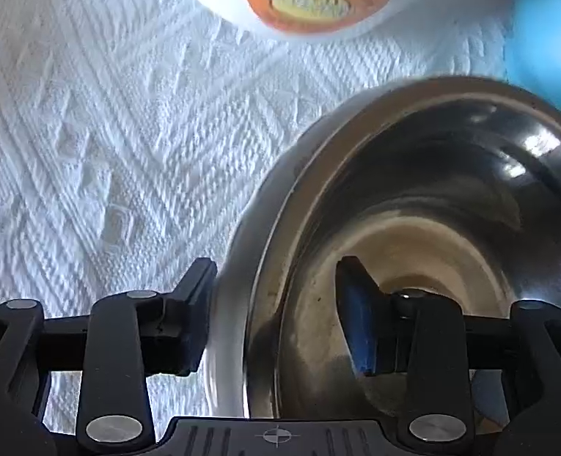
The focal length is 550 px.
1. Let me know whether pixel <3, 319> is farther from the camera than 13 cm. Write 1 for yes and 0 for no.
0
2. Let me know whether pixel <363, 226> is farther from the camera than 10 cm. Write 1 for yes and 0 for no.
1
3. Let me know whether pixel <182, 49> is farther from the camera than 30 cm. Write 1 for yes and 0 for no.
0
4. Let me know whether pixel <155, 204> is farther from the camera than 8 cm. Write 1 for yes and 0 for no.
1
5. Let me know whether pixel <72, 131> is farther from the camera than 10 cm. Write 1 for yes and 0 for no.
1
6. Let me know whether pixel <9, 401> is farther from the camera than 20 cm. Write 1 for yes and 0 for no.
0
